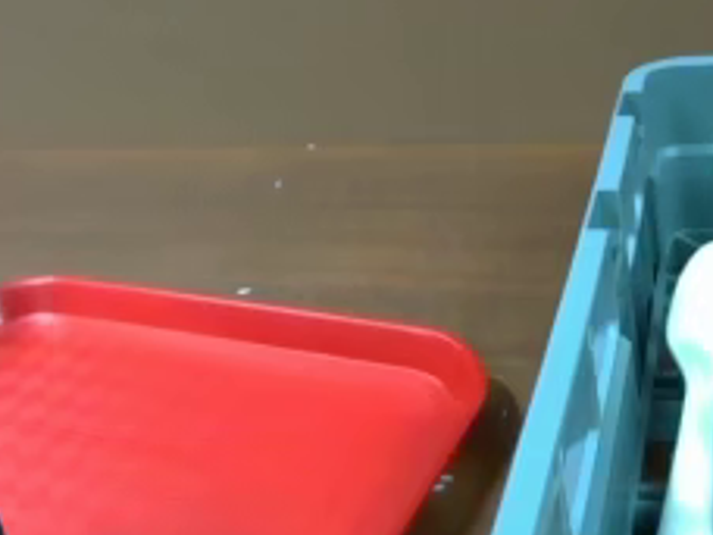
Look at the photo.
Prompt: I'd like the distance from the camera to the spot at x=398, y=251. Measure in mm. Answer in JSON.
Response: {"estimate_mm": 544}

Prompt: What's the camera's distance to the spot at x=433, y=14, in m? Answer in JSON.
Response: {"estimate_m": 0.621}

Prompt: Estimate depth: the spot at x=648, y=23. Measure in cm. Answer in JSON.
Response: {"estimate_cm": 57.5}

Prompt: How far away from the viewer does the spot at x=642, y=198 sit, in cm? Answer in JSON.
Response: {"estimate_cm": 39.3}

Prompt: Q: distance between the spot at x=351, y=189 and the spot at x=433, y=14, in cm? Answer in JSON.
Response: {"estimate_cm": 12.0}

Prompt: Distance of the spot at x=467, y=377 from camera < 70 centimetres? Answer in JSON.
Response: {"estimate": true}

